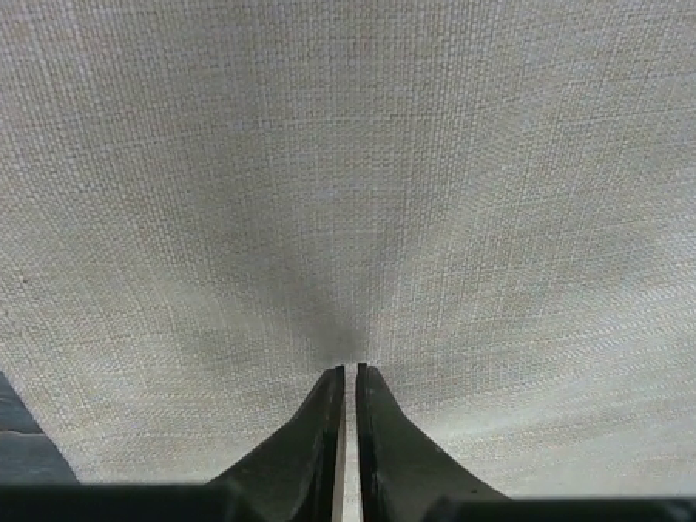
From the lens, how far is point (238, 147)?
10.8 cm

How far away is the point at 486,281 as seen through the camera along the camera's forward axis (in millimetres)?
141

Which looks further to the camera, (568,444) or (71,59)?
(568,444)

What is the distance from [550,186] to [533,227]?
1.1 cm

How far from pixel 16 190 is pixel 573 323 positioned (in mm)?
130

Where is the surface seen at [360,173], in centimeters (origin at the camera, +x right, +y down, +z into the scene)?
(0.2, -1.6, 11.6)

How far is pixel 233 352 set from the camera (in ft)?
0.47

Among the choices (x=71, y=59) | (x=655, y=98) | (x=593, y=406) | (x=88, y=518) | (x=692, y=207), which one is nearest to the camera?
(x=88, y=518)

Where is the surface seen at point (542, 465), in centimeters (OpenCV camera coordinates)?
(6.9, 7.2, 20.7)

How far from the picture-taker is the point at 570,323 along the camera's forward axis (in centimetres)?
15.6

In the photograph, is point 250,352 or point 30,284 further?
point 250,352

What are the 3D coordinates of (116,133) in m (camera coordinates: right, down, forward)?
(-0.039, -0.021, 0.103)

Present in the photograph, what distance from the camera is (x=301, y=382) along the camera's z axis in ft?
0.51

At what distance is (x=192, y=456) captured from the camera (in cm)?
16.9

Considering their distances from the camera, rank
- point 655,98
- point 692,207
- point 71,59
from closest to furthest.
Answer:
point 71,59 < point 655,98 < point 692,207

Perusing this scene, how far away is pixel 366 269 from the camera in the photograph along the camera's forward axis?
132mm

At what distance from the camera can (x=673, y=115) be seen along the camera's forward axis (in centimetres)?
11.9

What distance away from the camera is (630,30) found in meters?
0.11

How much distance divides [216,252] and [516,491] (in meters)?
0.16

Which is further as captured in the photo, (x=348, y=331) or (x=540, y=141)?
(x=348, y=331)

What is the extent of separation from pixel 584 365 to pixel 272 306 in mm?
94

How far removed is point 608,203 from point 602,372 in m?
0.07
